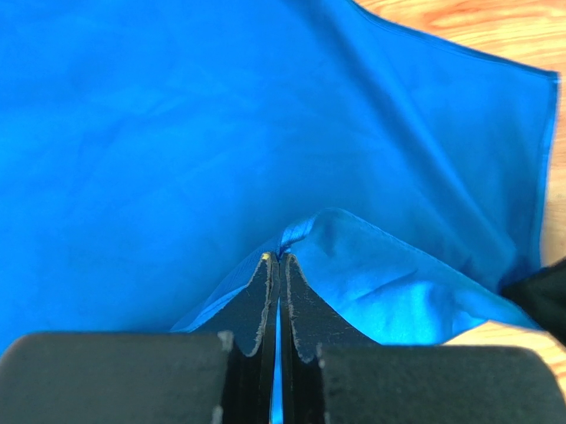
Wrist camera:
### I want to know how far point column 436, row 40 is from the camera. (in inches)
The depth is 12.4 inches.

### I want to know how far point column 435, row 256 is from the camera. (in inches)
The depth is 11.7 inches.

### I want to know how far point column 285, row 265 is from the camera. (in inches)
The depth is 5.1 inches.

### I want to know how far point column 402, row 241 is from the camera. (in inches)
The depth is 11.6 inches.

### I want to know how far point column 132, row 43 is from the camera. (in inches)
The depth is 11.4 inches.

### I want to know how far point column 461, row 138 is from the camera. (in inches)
The depth is 12.1 inches.

